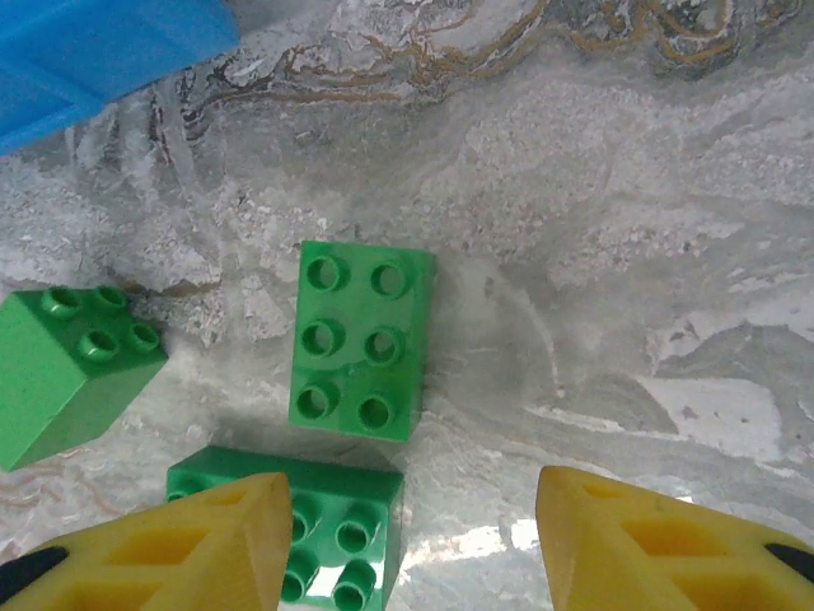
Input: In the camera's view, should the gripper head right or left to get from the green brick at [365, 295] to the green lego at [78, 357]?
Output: left
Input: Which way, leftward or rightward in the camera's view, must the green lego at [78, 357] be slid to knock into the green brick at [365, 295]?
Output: rightward
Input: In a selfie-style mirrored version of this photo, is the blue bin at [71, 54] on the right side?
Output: yes
